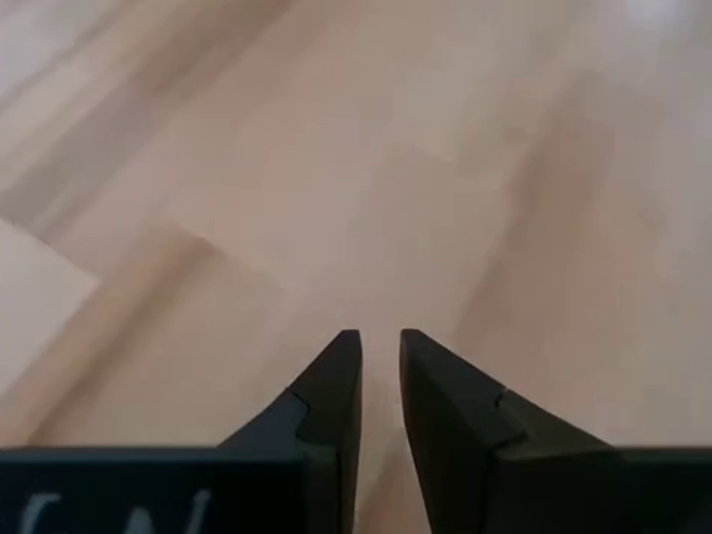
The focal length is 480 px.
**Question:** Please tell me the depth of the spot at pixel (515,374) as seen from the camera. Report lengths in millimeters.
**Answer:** Maybe 136 millimeters.

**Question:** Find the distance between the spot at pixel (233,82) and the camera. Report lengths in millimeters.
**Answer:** Looks like 171 millimeters.

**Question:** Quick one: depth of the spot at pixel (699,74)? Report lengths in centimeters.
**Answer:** I'd say 19.6 centimeters.

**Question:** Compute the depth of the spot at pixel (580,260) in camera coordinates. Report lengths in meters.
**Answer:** Maybe 0.154 meters.

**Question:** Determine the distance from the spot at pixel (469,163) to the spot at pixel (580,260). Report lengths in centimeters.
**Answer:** roughly 4.8 centimeters

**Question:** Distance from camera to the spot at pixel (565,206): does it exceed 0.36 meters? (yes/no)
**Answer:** No

